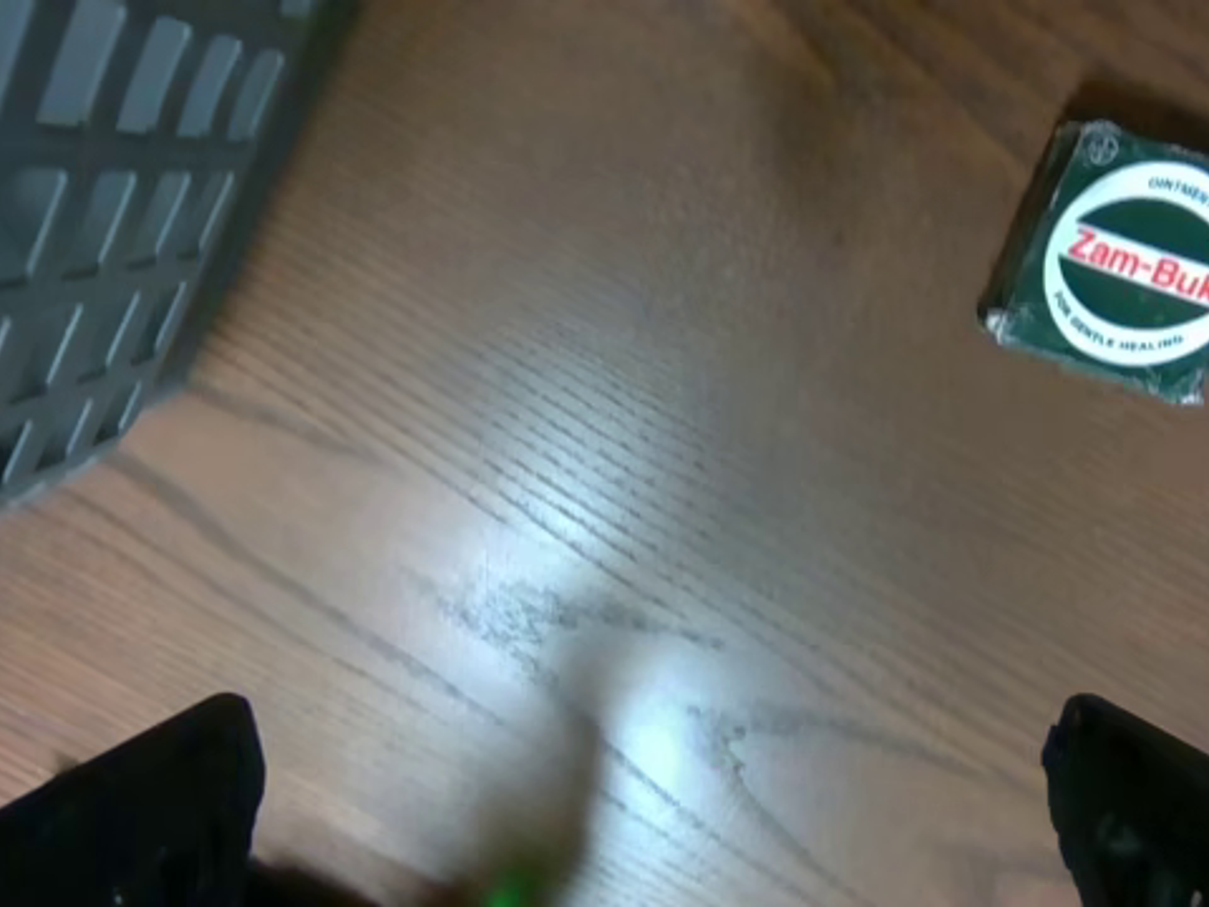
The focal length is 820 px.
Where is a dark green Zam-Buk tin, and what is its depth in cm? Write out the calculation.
Location: (1152, 225)
Opposite edges: (1095, 372), (1184, 150)
Apparent span = √((1184 - 1095)² + (372 - 150)²) = 239 px
Physical span ≈ 6.3 cm
Distance from the camera = focal length × physical span / apparent span = 820 × 6.3 / 239 = 21.6 cm
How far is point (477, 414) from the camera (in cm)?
29.4
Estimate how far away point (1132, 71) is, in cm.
23.8
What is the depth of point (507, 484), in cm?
30.0
